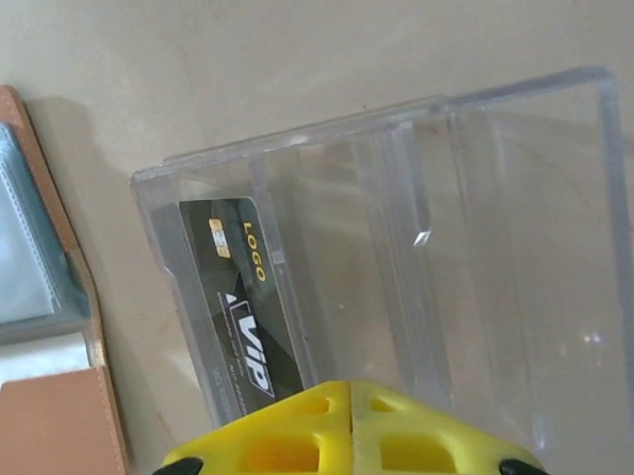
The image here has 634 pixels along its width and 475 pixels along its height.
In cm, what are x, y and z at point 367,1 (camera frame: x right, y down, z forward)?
(1.5, -6.7, 13.5)

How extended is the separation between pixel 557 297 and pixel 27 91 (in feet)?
0.604

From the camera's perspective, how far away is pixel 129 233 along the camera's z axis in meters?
0.170

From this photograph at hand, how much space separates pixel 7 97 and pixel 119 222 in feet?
0.173

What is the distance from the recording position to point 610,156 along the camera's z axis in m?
0.131

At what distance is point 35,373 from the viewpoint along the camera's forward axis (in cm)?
18.3

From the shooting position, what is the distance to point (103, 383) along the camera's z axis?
176mm

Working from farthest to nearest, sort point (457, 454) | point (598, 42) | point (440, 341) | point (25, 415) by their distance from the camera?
point (25, 415) > point (440, 341) > point (598, 42) > point (457, 454)

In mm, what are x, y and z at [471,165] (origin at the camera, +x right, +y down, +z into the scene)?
(46, -21, 140)

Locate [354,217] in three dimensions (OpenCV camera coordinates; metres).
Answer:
(0.012, -0.006, 0.152)

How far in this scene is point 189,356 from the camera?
0.176 m

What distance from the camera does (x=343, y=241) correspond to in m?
0.154

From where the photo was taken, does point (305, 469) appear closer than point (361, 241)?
Yes

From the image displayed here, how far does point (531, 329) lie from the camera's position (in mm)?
149

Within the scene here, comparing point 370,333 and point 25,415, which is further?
point 25,415

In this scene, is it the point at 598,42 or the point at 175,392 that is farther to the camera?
the point at 175,392

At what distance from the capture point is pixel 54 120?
0.165 m

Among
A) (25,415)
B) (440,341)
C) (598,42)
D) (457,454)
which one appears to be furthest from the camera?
(25,415)

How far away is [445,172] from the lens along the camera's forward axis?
0.142m

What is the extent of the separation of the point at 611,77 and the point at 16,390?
223 mm

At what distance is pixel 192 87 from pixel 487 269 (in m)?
0.108

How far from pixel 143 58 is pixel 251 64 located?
3.5cm

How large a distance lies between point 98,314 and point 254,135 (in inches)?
3.53
